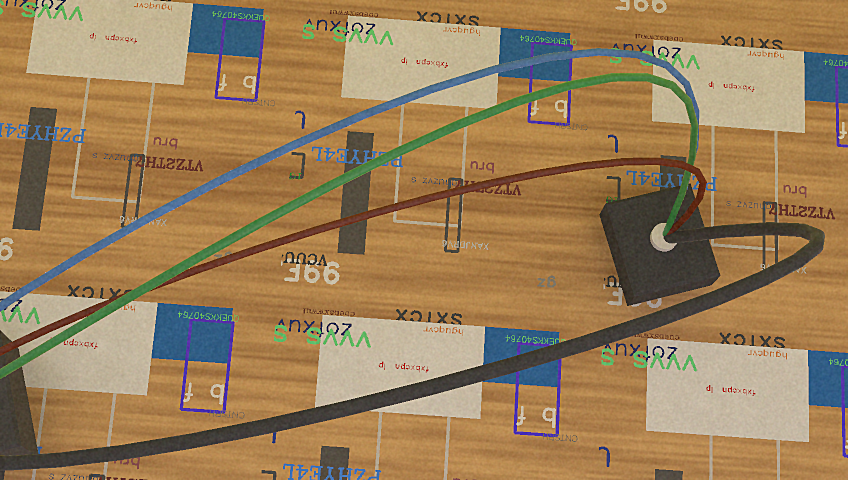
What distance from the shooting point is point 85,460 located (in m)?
0.67

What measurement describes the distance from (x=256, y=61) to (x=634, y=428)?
1.046 feet

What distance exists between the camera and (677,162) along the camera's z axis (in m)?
0.73

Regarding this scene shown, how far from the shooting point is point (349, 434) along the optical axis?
82.7 centimetres

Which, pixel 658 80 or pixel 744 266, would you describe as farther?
pixel 744 266

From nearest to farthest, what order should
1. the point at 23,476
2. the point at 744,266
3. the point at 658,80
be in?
the point at 658,80
the point at 23,476
the point at 744,266

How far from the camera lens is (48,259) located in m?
0.85

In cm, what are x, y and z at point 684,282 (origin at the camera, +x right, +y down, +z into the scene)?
(15.1, 2.5, 83.6)

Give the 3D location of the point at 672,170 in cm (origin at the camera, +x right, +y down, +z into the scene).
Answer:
(15.2, -4.3, 88.2)

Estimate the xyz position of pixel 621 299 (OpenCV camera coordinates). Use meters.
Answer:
(0.117, 0.035, 0.857)

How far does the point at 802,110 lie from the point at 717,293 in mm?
298

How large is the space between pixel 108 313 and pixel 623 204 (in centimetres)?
36.4

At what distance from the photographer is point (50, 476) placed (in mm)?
812

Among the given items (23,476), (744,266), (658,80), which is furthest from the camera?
(744,266)

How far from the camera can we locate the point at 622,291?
859mm

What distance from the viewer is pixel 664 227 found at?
2.750ft

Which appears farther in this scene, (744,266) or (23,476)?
(744,266)

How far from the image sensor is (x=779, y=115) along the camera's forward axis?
89.6cm

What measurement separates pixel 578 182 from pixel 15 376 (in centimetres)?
34.8

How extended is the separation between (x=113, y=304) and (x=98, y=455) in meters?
0.12

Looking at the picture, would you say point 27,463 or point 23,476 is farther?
point 23,476

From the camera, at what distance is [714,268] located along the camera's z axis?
0.84 m

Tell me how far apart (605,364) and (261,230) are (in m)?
0.22
